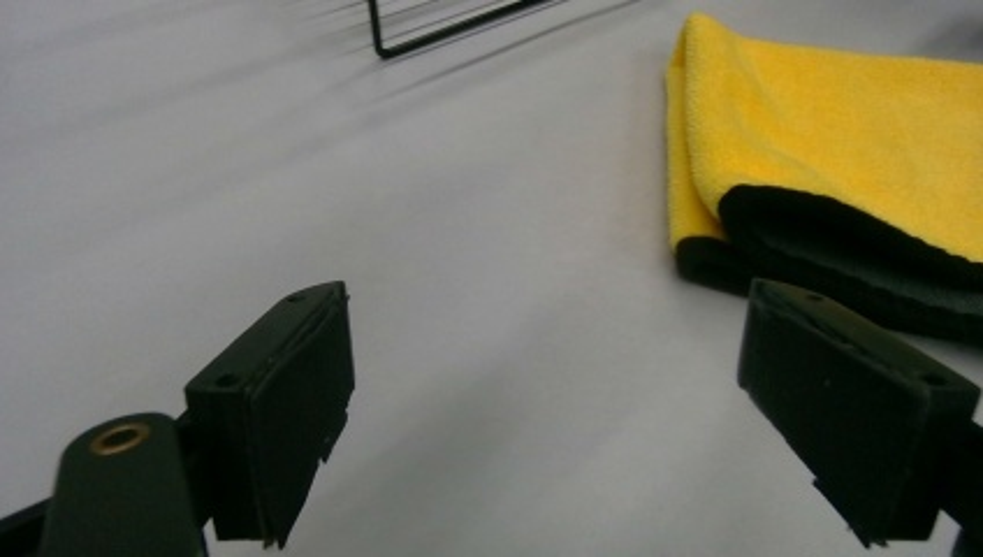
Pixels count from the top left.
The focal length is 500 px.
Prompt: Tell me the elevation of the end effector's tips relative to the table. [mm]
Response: The tips are 47 mm up.

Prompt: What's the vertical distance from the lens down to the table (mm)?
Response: It's 143 mm up.

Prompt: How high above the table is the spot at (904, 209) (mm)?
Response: It's 19 mm up.

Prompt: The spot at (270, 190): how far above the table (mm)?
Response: Its height is 0 mm.

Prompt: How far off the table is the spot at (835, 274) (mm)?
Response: Its height is 18 mm.

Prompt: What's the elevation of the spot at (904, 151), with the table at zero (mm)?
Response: Its height is 18 mm.

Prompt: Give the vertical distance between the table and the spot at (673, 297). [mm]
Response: Its height is 0 mm.

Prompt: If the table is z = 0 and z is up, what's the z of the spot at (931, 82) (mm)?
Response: Its height is 21 mm.

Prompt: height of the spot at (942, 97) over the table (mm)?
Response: Its height is 20 mm.

